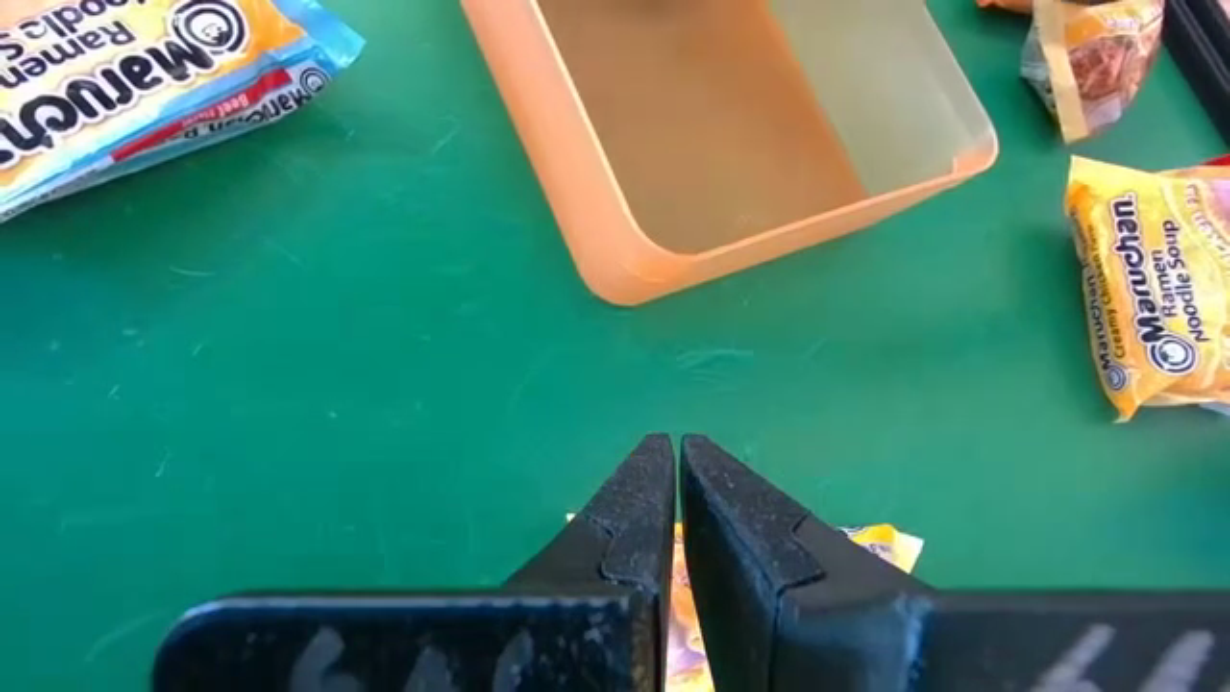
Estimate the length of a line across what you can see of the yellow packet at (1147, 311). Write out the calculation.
True size ≈ 12.8 cm
Edges: (1147, 173), (1147, 404)
Apparent size = 404 - 173 = 231 px
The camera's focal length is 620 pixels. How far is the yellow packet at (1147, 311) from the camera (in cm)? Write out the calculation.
Distance = focal length · true size / apparent size = 620 · 12.8 / 231 = 34.4 cm
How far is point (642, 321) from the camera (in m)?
0.258
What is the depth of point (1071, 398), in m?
0.331
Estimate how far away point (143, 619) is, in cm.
17.6
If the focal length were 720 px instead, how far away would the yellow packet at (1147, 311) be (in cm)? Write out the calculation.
Distance = focal length · true size / apparent size = 720 · 12.8 / 231 = 39.9 cm
